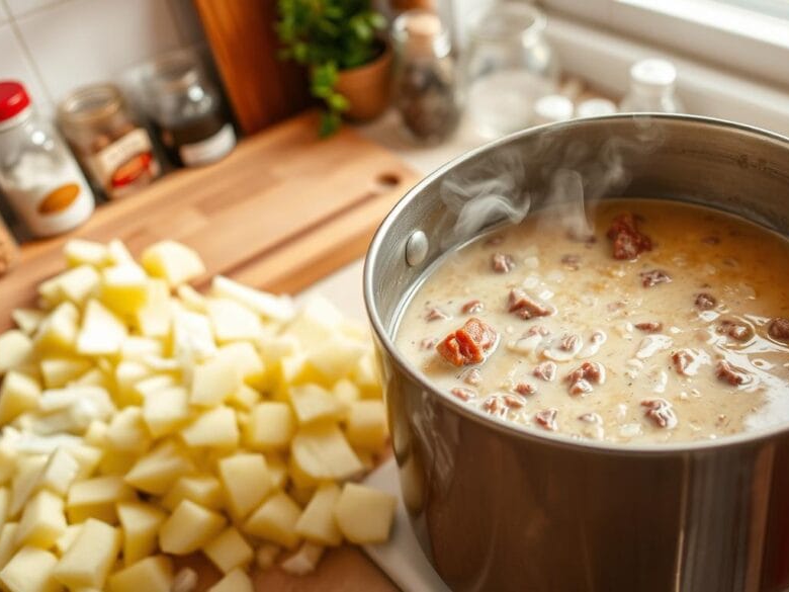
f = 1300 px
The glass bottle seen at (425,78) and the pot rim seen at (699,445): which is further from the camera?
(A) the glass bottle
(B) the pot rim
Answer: A
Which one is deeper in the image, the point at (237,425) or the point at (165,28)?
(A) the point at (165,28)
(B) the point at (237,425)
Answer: A
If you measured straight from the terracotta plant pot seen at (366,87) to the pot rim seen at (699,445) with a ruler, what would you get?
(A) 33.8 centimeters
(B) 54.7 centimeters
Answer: B
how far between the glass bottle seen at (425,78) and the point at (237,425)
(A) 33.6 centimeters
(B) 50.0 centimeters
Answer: A
